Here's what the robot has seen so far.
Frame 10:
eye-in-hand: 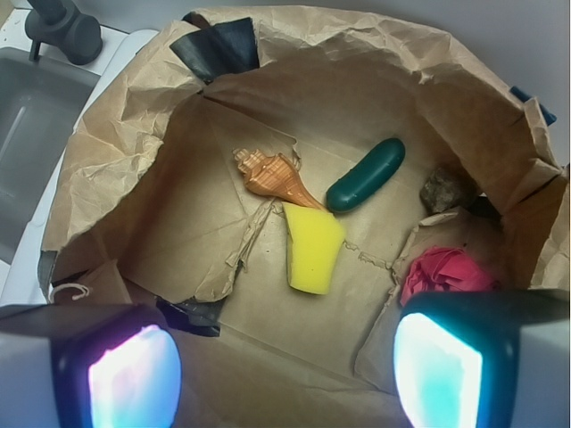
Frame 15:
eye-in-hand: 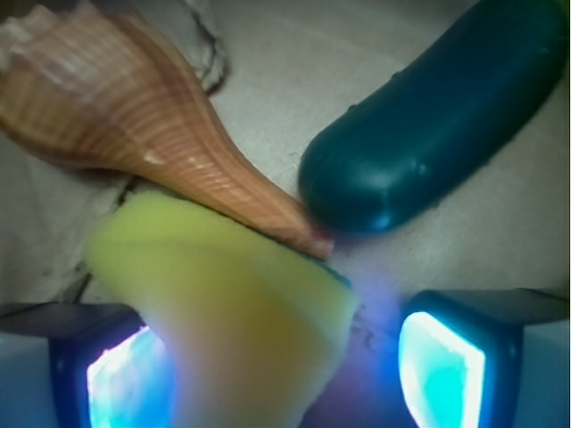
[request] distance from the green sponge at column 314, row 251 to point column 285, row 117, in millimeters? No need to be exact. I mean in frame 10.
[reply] 112 millimetres.
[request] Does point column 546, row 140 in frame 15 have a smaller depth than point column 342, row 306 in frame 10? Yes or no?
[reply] Yes.
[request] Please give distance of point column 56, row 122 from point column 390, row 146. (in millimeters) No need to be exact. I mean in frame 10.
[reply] 355 millimetres.
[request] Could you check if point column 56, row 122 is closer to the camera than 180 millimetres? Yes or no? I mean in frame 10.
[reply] No.
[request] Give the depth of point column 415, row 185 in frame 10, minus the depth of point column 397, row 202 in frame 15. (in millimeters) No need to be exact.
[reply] 175 millimetres.
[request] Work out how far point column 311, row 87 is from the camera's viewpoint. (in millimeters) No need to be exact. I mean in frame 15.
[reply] 68 millimetres.
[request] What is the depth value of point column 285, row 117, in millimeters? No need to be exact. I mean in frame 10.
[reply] 235 millimetres.
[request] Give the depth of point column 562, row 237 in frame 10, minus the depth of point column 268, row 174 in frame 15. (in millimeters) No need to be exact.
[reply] 49 millimetres.
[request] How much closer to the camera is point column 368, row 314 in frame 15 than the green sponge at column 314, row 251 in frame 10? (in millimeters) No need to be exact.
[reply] 126 millimetres.
